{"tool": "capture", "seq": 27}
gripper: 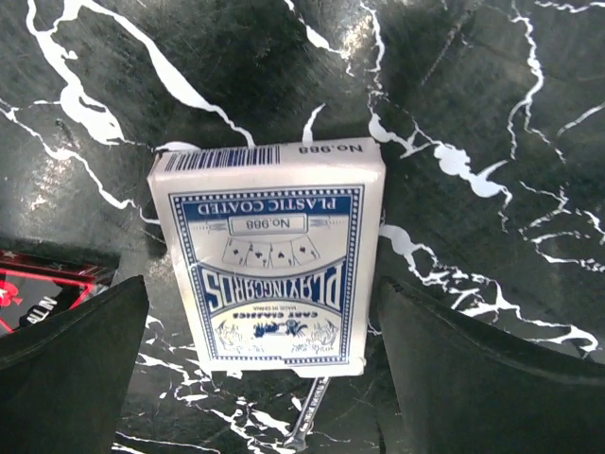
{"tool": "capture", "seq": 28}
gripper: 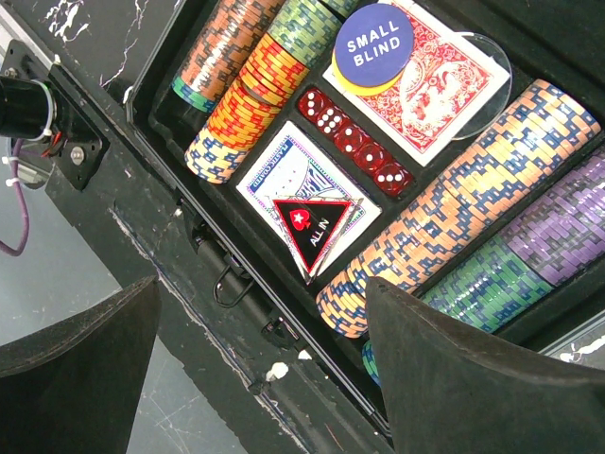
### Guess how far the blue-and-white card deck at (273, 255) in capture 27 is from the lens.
0.128 m

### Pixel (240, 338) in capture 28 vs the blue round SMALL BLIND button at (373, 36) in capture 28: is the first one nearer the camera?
no

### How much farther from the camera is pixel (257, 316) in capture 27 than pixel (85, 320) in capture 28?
0.051 m

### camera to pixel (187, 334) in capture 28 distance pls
0.381 m

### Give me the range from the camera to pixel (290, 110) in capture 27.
0.119 m

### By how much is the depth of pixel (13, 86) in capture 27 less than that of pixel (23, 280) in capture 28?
0.389 m

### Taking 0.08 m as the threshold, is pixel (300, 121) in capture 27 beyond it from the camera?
yes

